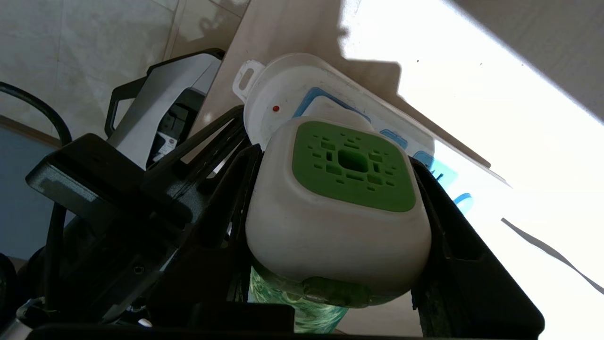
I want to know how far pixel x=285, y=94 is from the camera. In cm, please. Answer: About 16.2 centimeters
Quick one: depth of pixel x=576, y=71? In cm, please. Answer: About 17.2 centimeters
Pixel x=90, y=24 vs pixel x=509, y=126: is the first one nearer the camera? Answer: No
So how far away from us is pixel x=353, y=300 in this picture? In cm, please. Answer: About 7.7 centimeters
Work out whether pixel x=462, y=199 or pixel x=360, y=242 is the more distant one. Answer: Pixel x=462, y=199
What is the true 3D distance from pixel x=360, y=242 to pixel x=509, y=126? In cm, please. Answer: About 16.8 centimeters
